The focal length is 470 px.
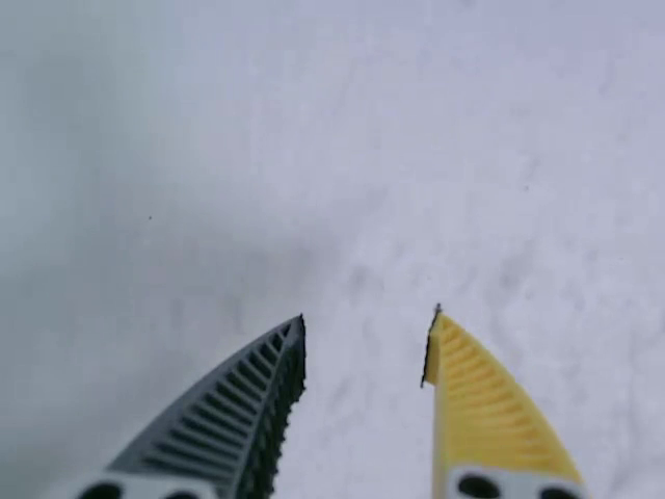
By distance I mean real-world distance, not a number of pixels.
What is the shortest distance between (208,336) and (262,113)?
0.256ft

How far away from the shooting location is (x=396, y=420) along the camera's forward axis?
0.153 metres

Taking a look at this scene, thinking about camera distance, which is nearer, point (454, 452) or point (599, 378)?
point (454, 452)

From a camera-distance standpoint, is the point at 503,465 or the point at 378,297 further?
the point at 378,297

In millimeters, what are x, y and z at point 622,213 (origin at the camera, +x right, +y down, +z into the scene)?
(105, -11, 166)

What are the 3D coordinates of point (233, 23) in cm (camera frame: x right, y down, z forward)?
(-3.2, -7.9, 17.0)

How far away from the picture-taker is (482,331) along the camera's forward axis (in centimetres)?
15.8

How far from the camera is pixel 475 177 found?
0.542 ft

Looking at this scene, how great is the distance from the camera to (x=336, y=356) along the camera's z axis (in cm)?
15.5

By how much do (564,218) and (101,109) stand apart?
165mm

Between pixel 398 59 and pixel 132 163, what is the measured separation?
0.100 metres

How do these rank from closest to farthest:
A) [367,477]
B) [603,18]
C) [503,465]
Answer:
1. [503,465]
2. [367,477]
3. [603,18]

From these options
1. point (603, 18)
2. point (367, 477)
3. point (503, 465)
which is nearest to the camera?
point (503, 465)

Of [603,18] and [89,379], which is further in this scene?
[603,18]

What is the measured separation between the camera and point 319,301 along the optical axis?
0.515 ft

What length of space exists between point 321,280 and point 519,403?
7.6 cm

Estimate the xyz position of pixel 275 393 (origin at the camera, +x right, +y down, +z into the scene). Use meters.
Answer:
(-0.010, 0.032, 0.100)

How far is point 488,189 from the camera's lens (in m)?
0.165

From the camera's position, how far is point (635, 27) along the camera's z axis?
17.6 cm

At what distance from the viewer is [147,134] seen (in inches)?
6.43

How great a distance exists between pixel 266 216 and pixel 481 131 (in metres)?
0.082

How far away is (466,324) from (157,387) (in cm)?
10.3

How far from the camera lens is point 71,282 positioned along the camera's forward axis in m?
0.156
